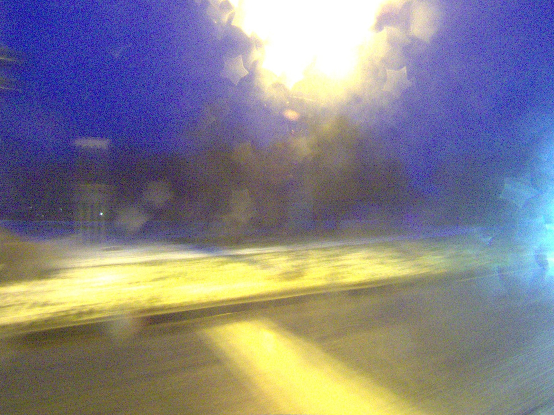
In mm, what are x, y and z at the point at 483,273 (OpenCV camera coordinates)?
(5306, 1627, 8567)

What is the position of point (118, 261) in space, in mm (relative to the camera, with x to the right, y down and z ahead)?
(-4185, 1377, 9153)

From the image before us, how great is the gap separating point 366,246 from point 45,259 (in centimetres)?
1162

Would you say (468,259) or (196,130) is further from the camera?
(196,130)

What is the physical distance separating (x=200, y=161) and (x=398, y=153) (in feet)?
60.0

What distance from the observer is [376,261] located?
9739mm

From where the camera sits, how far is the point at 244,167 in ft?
58.0

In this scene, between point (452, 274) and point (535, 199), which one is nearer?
point (452, 274)

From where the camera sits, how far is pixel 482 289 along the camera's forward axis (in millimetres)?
6619

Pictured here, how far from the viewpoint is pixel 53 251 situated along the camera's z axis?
6977 mm

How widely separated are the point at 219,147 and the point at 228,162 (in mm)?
1003

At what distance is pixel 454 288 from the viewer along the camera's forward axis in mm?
7299

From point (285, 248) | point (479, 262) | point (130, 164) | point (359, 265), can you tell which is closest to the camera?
point (359, 265)

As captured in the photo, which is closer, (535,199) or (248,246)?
(248,246)

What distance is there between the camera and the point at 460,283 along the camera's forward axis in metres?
7.86

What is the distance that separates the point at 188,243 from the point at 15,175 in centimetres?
1111

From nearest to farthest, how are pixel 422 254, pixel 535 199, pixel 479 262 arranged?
pixel 479 262, pixel 422 254, pixel 535 199

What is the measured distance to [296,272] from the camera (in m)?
7.44

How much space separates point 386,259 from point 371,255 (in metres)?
0.86

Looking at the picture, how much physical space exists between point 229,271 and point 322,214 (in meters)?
13.2

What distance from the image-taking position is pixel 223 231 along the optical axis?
75.1 feet

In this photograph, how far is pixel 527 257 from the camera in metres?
11.6

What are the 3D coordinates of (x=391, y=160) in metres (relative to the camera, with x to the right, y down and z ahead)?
(9.87, -3.90, 29.21)
